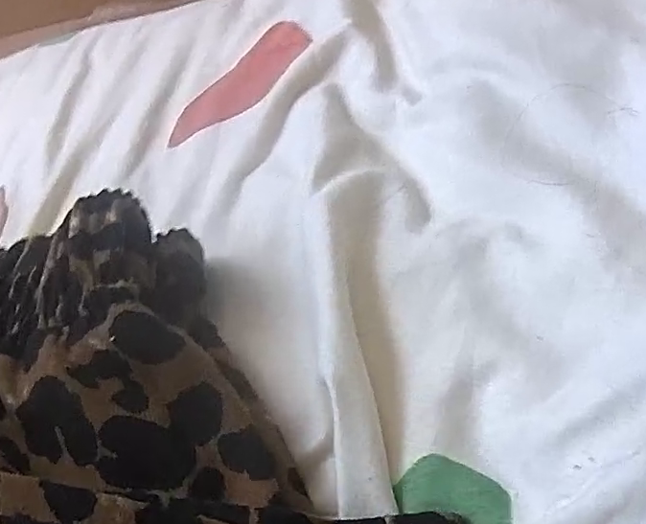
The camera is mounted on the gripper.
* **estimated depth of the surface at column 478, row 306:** 19.4 centimetres
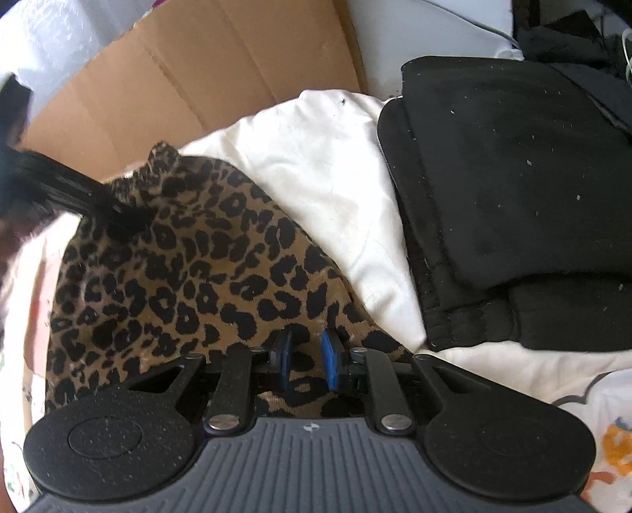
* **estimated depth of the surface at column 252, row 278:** 19.9 centimetres
